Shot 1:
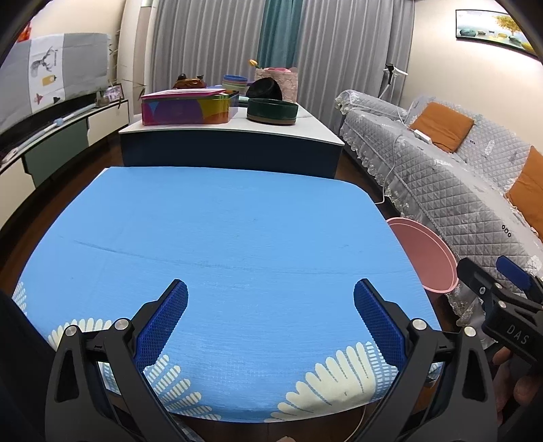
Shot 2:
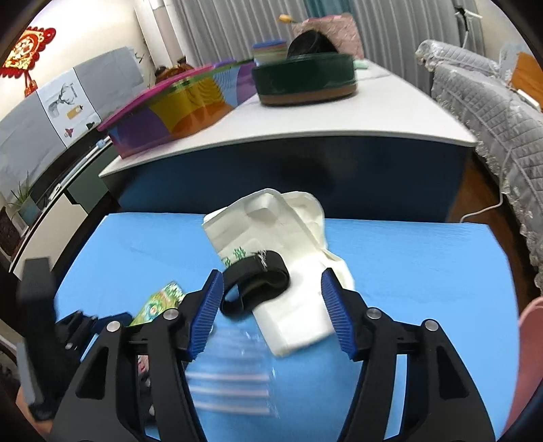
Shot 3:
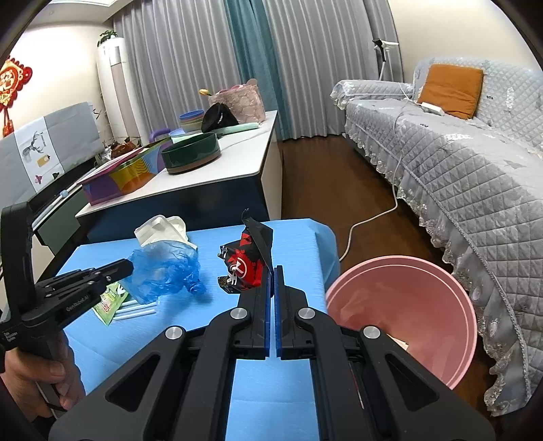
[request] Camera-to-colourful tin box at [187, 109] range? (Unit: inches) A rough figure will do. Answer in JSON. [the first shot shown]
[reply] {"estimate_in": 17}
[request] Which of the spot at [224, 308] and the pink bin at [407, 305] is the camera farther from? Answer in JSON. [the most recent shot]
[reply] {"estimate": "pink bin at [407, 305]"}
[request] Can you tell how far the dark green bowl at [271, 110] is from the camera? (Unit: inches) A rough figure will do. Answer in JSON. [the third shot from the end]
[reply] {"estimate_in": 19}
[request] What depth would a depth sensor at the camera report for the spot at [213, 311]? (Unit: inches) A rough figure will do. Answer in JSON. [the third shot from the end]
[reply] {"estimate_in": 9}
